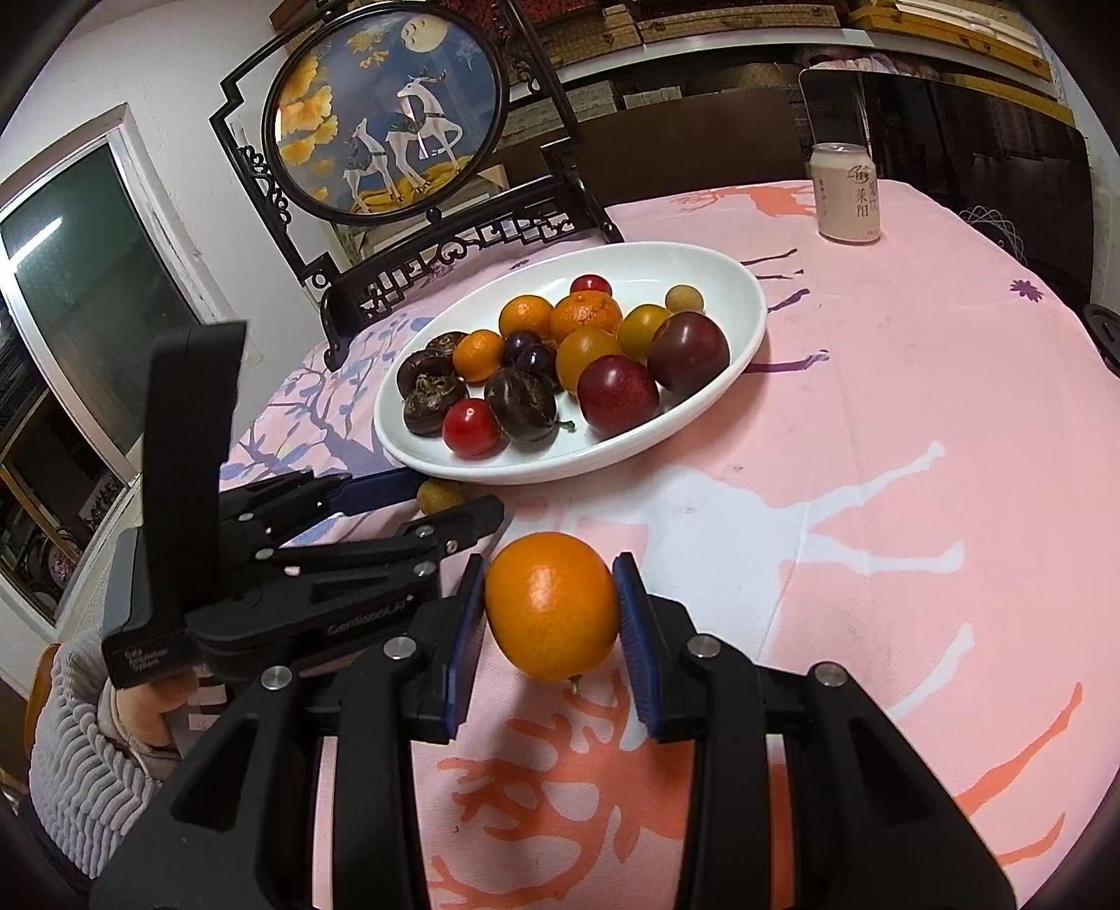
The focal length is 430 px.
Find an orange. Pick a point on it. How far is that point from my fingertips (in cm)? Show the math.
Where the fingertips would meet: pixel (557, 577), depth: about 12.9 cm
Orange: pixel (550, 592), depth: about 9.8 cm
Forward = object depth - fingertip depth = 9.8 - 12.9 = -3.1 cm
Right of the fingertips: about -0.2 cm
Down from the fingertips: about -0.5 cm
Total distance = sqrt(forward^2 + right^2 + down^2) = sqrt((-3.1)^2 + (-0.2)^2 + (-0.5)^2) = 3.1 cm
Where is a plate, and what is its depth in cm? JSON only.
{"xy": [639, 273], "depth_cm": 31.4}
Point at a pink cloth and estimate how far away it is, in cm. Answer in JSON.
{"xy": [900, 500], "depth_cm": 13.0}
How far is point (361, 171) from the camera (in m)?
0.395
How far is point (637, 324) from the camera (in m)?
0.217
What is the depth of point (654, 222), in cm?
44.9
